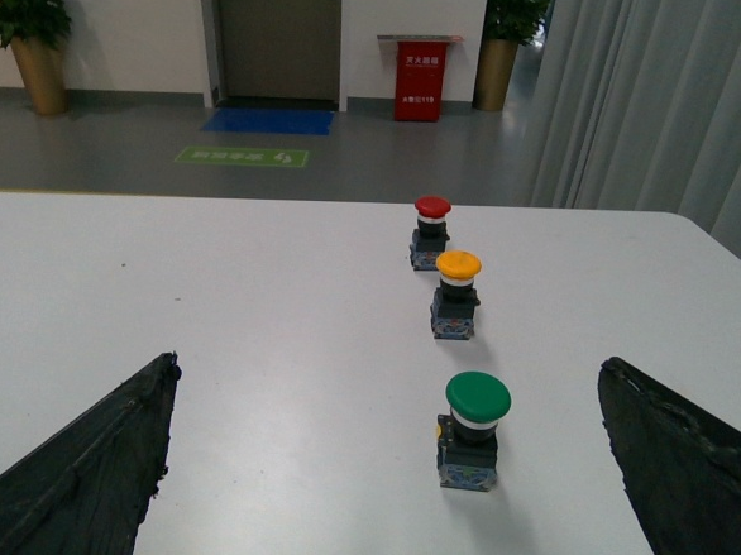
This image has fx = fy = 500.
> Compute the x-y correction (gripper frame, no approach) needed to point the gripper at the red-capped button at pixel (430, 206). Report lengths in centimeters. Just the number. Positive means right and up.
(+8.7, -14.6)
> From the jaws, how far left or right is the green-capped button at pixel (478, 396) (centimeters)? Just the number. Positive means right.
+7.3
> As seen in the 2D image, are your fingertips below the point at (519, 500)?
no
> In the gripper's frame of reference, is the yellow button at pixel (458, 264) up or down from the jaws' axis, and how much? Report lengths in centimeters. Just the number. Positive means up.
-14.6
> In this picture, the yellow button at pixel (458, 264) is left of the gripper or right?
right
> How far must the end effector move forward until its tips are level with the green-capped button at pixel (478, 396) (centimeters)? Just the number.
13.6
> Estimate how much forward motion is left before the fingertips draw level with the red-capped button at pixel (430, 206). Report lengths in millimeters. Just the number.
404
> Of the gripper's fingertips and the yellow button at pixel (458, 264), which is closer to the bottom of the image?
the gripper's fingertips
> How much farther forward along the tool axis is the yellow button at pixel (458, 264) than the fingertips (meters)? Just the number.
0.286
